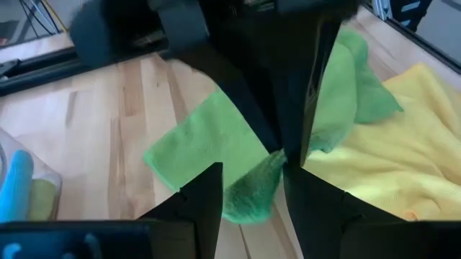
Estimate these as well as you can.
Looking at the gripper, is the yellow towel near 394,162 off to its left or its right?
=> right
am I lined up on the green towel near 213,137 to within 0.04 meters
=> Nope
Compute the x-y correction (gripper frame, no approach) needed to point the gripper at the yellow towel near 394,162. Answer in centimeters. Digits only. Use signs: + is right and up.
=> 17.0, -6.6
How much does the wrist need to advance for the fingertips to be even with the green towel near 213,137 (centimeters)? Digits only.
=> 18.8
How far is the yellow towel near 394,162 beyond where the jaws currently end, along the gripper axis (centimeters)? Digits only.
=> 13.5
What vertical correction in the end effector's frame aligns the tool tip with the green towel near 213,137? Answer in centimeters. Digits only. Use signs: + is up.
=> -5.7
